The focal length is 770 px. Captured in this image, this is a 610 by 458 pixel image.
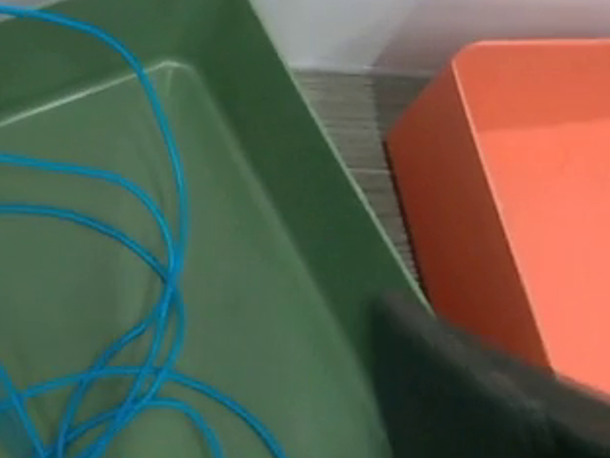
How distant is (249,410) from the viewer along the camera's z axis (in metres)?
0.247

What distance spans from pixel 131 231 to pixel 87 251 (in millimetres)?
16

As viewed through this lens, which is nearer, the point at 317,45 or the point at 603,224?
the point at 317,45

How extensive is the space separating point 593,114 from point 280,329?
5.99 inches

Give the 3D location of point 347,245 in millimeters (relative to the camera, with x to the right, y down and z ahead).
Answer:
(12, 5, 239)

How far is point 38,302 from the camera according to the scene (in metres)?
0.236

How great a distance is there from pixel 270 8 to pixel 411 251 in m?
0.099

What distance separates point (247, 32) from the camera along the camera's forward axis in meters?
0.237

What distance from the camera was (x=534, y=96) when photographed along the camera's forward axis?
28.5 centimetres

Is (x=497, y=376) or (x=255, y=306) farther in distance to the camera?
(x=255, y=306)

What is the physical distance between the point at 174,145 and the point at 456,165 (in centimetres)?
9.4

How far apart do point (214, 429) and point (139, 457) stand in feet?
0.082

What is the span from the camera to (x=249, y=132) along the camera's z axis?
0.261m

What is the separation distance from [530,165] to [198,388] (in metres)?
0.153

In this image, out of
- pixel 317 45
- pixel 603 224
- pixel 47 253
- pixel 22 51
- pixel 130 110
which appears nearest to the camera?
pixel 22 51

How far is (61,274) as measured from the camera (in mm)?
241

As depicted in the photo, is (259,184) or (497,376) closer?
(497,376)

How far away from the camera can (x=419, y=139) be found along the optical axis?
0.873 feet

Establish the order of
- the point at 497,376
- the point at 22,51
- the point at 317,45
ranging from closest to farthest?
1. the point at 497,376
2. the point at 22,51
3. the point at 317,45

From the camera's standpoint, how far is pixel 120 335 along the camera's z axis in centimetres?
24.2

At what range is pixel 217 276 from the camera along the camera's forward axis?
257 millimetres

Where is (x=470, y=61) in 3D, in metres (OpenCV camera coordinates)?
(0.051, -0.052, 0.249)

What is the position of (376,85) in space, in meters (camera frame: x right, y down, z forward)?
(0.027, -0.056, 0.303)
